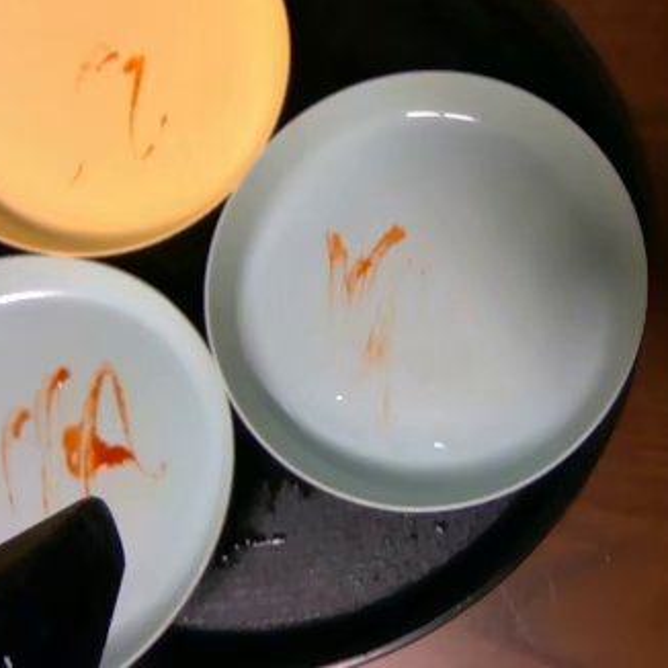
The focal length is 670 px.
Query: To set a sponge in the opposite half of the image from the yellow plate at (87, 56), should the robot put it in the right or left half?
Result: right
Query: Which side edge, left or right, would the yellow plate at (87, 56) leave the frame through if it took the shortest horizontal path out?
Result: left
